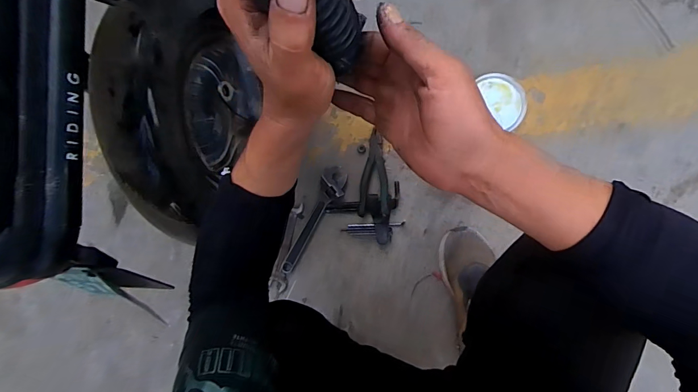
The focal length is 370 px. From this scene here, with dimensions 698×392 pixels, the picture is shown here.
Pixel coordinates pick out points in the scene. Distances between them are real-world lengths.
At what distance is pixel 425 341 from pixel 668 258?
558mm

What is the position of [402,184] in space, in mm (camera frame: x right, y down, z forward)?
(110, -23, 747)

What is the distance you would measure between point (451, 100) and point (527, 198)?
0.295 ft

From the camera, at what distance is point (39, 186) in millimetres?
264

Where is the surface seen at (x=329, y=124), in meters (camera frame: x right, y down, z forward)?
(-0.041, -0.150, 0.766)

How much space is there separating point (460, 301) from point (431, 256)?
0.11 meters

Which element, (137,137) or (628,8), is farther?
(628,8)

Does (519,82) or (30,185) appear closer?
(30,185)

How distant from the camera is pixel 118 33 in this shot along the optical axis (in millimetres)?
404

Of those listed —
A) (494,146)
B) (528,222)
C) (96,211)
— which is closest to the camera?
(494,146)

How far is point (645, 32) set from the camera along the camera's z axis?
29.01 inches

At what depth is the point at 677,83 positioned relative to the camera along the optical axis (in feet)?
2.39

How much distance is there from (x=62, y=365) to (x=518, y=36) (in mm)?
1123

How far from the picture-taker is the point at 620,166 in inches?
28.97

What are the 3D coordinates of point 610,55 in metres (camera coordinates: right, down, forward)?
(0.531, -0.285, 0.744)

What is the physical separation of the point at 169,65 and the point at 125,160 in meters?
0.12

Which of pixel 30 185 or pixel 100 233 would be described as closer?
pixel 30 185

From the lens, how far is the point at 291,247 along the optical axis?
0.75 metres

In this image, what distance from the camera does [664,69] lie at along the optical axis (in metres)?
0.73

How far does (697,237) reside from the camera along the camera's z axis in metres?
0.25

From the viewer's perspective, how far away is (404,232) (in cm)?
74.9

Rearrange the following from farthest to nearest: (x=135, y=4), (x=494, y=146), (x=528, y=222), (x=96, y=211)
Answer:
(x=96, y=211) → (x=135, y=4) → (x=528, y=222) → (x=494, y=146)

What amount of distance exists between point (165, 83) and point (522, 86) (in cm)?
65.1
